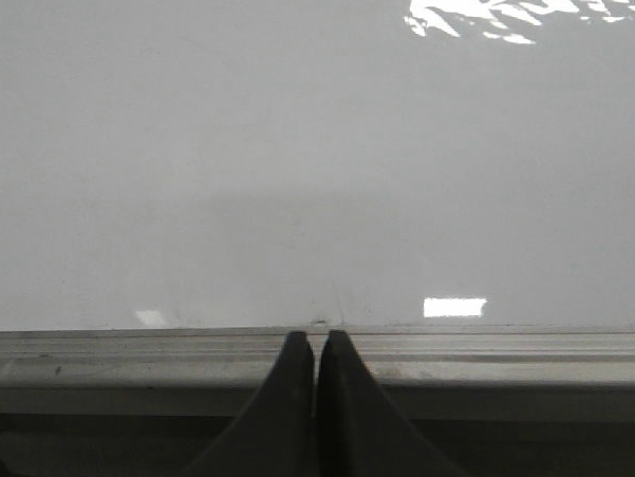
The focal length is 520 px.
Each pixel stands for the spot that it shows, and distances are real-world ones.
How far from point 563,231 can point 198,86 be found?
152 millimetres

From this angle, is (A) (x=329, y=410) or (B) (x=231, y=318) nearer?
(A) (x=329, y=410)

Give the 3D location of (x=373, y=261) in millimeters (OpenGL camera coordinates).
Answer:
(21, -9, -196)

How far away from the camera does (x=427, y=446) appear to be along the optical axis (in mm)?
74

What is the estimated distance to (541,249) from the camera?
0.191 meters

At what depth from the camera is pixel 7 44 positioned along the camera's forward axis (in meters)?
0.219

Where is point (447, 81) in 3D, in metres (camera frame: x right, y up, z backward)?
(0.051, 0.061, -0.203)

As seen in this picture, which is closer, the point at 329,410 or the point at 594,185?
the point at 329,410

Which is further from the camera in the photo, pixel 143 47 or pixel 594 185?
pixel 143 47

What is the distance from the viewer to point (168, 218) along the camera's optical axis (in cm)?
20.7

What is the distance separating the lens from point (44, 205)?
212 mm

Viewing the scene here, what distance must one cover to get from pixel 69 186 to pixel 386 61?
0.451ft

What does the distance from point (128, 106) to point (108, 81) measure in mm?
14

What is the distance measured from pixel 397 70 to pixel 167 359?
14.0 centimetres

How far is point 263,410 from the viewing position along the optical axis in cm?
8.1

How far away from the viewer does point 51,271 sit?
8.22 inches

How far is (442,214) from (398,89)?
0.171 feet

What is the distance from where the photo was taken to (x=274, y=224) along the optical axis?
8.00 inches

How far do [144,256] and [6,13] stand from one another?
0.400 ft

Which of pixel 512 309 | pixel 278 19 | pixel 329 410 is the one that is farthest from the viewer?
pixel 278 19

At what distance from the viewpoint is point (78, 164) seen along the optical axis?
0.213 m

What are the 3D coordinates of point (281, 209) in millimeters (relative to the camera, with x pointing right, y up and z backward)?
(-14, 11, -204)

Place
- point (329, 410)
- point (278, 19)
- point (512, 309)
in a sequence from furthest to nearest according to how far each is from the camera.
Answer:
point (278, 19)
point (512, 309)
point (329, 410)
